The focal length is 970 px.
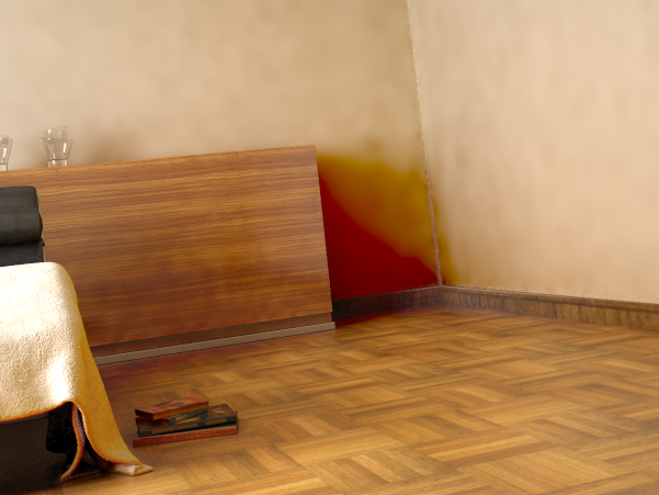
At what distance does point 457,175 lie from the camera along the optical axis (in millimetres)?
5079

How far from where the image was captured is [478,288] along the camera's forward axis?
5025mm

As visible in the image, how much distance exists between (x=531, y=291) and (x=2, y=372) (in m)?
2.80

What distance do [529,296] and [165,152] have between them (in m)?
1.94

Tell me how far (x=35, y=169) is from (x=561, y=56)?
2361 millimetres

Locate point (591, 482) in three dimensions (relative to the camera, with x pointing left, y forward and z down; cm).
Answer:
(-50, 195, 45)

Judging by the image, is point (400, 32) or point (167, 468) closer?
point (167, 468)

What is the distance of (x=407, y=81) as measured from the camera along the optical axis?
538cm

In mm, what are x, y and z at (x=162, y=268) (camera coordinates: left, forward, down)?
(766, 4513, 92)

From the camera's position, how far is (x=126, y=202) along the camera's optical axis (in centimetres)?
446

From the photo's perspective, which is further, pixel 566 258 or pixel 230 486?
pixel 566 258

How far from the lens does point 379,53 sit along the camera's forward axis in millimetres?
5329

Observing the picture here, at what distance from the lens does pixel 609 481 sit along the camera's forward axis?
195cm

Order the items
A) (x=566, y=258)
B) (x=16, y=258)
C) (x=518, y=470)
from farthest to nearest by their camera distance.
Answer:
(x=566, y=258), (x=16, y=258), (x=518, y=470)

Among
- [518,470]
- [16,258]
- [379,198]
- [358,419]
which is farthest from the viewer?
[379,198]

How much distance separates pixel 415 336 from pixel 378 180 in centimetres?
132

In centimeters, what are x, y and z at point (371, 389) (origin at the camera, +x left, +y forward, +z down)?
(-13, 316, 44)

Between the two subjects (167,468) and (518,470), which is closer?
(518,470)

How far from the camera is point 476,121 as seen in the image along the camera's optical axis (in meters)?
4.81

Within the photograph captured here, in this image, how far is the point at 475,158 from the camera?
4.87 metres

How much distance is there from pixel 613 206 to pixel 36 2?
2.94 metres

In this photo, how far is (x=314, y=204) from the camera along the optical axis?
474 centimetres

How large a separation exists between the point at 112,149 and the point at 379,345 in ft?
5.75
